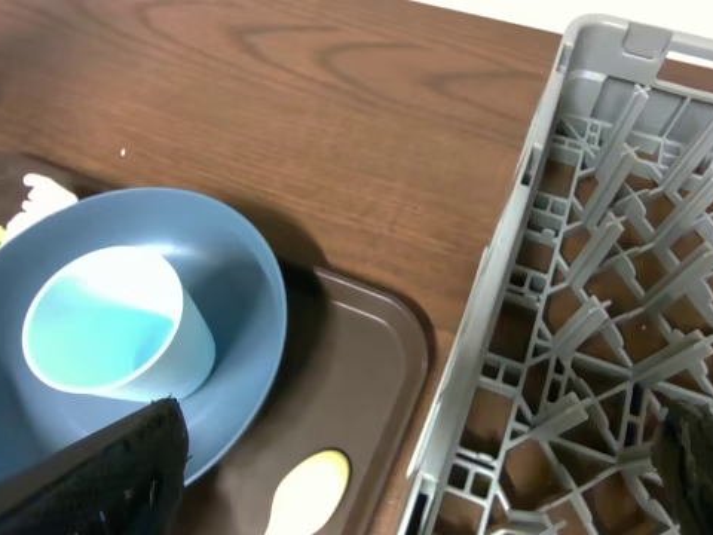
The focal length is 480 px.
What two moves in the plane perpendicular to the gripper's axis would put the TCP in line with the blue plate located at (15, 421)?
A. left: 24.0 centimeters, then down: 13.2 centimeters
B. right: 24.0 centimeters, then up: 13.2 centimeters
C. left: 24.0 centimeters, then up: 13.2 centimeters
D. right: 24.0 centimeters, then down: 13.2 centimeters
A.
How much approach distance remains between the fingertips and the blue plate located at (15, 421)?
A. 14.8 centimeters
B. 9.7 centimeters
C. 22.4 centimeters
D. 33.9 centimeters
A.
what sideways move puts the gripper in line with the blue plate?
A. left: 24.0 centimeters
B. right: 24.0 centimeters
A.
